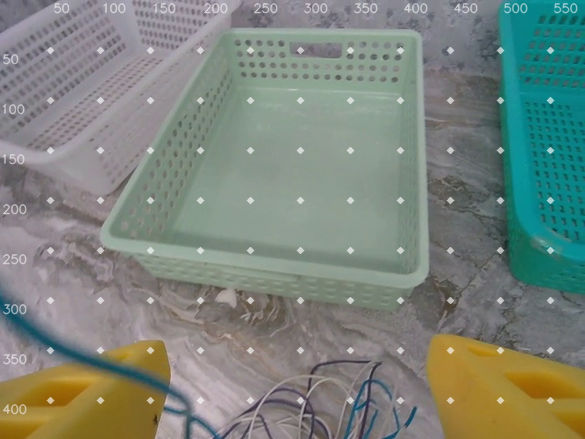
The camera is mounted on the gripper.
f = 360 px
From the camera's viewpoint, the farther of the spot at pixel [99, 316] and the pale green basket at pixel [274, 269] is the spot at pixel [99, 316].
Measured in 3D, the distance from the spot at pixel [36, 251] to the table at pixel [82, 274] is 7.1 cm.
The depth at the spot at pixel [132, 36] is 58.7 cm.
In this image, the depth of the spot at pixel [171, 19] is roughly 54.3 cm.
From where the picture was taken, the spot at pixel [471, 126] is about 43.7 cm away.
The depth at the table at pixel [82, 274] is 36.1 cm.
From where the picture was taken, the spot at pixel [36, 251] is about 38.3 cm away.
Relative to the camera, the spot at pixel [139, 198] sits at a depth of 32.4 cm.
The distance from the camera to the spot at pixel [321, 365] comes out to 29.1 cm.
